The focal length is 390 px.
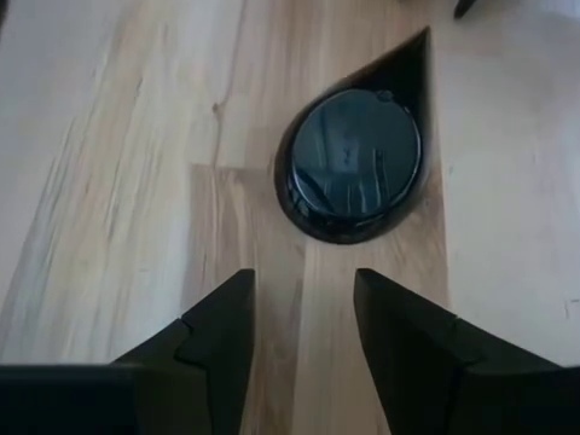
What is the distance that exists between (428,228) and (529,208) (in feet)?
0.116

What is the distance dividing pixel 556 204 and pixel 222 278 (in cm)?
11.1

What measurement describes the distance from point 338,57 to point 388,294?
3.99 inches

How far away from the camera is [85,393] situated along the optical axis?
34 millimetres

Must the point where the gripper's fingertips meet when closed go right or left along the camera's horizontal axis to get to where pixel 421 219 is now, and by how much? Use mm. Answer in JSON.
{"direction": "right", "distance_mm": 37}

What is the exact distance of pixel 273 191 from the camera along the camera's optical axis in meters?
0.130

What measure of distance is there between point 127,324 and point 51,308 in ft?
0.078

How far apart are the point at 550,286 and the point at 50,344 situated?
14.9 centimetres

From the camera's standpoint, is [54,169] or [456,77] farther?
[456,77]

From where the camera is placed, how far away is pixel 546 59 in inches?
6.11

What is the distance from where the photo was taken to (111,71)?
0.146 meters

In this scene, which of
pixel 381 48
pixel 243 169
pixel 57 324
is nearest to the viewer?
pixel 57 324

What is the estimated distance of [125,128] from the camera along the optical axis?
0.137 meters

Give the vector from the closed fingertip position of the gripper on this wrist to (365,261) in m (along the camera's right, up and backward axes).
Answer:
(0.018, 0.007, -0.012)

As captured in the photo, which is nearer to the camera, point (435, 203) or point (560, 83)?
point (435, 203)

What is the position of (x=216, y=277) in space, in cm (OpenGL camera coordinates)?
(-2.2, -1.8, -11.8)

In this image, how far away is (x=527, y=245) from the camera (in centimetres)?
12.6

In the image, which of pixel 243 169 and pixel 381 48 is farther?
pixel 381 48

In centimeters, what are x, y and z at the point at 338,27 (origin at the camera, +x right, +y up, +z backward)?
(1.9, 7.6, -15.8)

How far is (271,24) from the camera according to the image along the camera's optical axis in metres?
0.157

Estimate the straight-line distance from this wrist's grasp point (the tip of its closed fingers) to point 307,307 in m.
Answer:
0.009

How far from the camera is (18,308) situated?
0.112 meters

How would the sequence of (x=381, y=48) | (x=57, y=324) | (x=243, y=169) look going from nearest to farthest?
(x=57, y=324)
(x=243, y=169)
(x=381, y=48)

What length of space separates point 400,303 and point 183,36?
132 millimetres

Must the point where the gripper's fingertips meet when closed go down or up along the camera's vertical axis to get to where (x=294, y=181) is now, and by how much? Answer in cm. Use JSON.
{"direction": "up", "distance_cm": 3.2}

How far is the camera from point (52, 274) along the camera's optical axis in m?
0.116

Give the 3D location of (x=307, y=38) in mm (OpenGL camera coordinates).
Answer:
(7, 71, -155)
